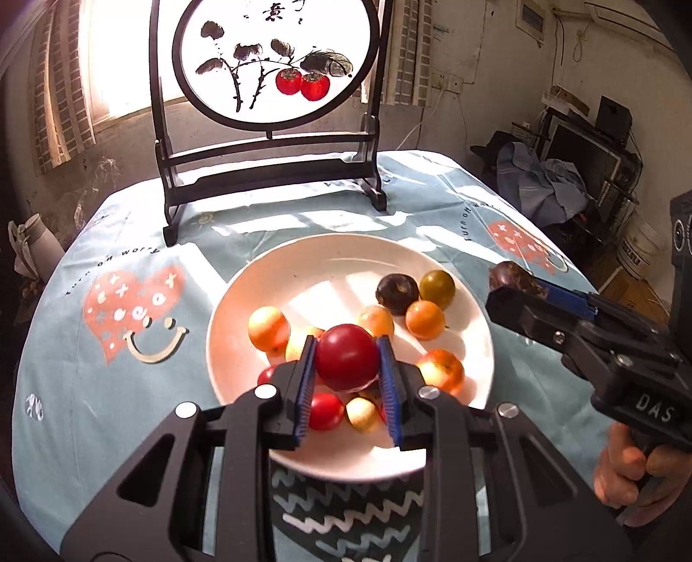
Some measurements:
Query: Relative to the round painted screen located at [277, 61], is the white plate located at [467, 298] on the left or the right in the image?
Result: Right
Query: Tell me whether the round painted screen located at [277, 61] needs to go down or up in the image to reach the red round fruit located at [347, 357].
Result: Down
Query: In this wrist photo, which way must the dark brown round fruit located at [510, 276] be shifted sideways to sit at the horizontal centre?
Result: Left
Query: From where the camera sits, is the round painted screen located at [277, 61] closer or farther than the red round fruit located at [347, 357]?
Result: Farther
